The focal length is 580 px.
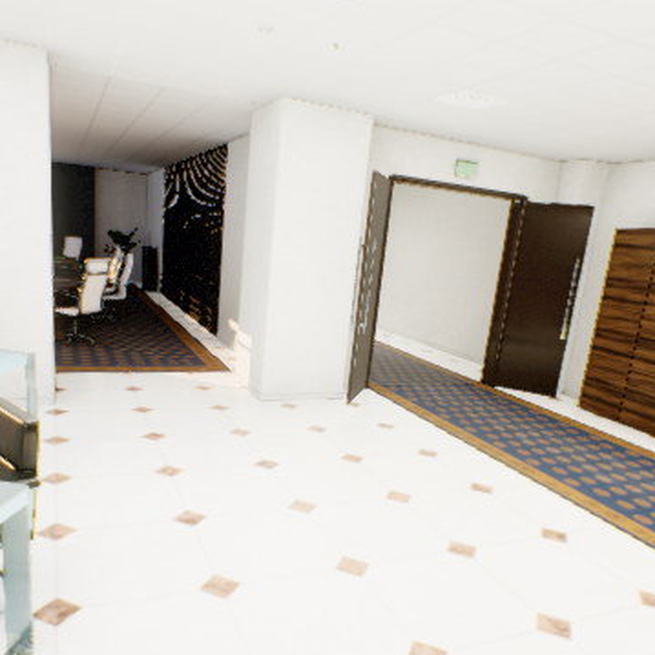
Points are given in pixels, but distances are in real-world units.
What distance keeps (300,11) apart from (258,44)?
77cm

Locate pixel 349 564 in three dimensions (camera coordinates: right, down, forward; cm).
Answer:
(12, 134, 314)

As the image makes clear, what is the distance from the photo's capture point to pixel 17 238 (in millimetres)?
5089

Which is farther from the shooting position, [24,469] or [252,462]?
[252,462]

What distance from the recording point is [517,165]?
7588 mm

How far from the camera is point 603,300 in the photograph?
7.11 m

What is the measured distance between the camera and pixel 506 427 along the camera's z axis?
610 cm

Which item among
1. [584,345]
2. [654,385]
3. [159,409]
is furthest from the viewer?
[584,345]

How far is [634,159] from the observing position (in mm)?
7209

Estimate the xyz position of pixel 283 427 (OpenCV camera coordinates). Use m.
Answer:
(-0.41, 0.97, 5.40)

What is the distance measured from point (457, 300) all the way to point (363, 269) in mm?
4529

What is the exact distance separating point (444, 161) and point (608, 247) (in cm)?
242

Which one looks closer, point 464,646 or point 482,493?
point 464,646

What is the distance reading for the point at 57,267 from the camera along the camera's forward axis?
11016 mm

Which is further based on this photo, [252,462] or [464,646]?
[252,462]

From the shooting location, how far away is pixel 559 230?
759 centimetres

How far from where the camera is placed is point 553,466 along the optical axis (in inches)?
199

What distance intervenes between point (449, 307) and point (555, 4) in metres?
7.55

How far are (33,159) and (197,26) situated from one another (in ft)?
6.50

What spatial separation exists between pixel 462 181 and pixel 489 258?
2631 mm

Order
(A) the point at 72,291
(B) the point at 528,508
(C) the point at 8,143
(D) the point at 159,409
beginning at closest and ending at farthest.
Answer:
(B) the point at 528,508, (C) the point at 8,143, (D) the point at 159,409, (A) the point at 72,291

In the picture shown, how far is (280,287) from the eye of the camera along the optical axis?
6139mm

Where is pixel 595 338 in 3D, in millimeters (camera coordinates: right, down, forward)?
(3254, 178, 7157)
